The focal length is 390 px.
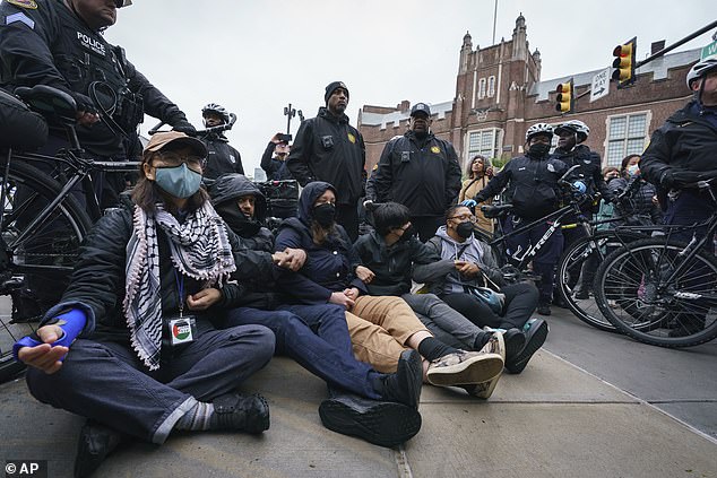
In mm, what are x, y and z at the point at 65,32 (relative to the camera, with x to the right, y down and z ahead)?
(-1715, -1209, 2262)

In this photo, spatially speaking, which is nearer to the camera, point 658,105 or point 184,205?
point 184,205

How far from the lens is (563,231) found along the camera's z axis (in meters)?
4.46

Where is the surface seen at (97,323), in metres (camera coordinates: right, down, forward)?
(-1.08, 0.35, 1.60)

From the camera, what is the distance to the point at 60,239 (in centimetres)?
203

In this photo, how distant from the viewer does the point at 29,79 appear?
1.98 metres

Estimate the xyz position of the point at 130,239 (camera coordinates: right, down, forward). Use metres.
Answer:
(-0.99, 0.00, 1.68)

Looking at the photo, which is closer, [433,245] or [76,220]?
[76,220]

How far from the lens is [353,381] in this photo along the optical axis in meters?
1.69

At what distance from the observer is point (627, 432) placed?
5.67ft

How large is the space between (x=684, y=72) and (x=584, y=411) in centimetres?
2350

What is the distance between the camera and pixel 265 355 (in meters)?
1.72

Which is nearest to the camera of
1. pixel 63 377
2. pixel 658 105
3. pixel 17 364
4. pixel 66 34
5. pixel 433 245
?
pixel 63 377

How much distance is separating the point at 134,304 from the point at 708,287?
3.89m

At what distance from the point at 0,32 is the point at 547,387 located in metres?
3.49

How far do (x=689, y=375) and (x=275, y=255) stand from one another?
2721mm

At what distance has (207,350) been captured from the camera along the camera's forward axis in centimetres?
170

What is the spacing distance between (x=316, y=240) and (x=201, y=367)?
121 cm

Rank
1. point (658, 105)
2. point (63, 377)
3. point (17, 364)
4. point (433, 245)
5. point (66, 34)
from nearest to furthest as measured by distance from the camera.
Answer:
point (63, 377) < point (17, 364) < point (66, 34) < point (433, 245) < point (658, 105)

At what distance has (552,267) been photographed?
4113 millimetres

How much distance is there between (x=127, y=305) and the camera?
161 centimetres

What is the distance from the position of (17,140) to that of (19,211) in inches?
15.8

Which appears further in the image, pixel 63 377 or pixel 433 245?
pixel 433 245
